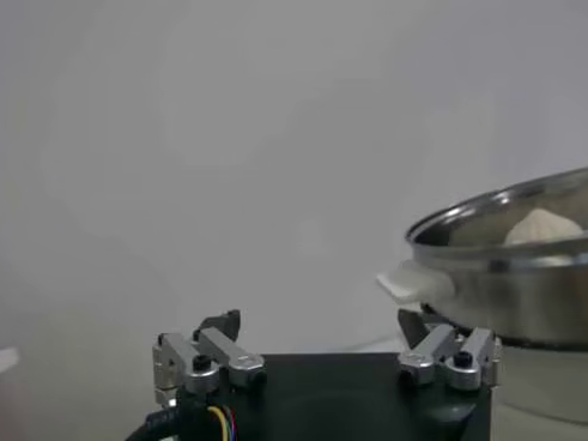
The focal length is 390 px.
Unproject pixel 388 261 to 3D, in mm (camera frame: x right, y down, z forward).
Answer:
(164, 71, 679)

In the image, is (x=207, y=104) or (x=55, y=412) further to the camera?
(x=55, y=412)

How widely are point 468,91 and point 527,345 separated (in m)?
0.508

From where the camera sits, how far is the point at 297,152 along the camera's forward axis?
662 millimetres

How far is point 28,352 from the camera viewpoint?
702 mm

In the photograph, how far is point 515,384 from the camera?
0.917 feet

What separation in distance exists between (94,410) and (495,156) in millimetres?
838

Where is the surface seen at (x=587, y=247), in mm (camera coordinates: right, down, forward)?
(170, 16, 223)

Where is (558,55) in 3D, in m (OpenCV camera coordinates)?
(0.437, -0.271, 0.639)

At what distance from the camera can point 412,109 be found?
25.70 inches

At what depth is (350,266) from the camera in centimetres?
68.1

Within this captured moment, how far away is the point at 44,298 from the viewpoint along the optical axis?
692 millimetres

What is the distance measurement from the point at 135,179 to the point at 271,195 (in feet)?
0.759

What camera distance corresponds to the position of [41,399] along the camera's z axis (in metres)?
0.709

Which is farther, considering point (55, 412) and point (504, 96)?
point (55, 412)

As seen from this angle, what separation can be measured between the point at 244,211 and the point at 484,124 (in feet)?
1.407

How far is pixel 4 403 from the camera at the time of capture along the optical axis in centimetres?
71.0

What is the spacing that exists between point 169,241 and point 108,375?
0.271 meters

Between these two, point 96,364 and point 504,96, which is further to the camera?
point 96,364

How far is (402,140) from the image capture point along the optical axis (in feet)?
2.159

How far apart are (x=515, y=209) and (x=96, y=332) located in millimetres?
692
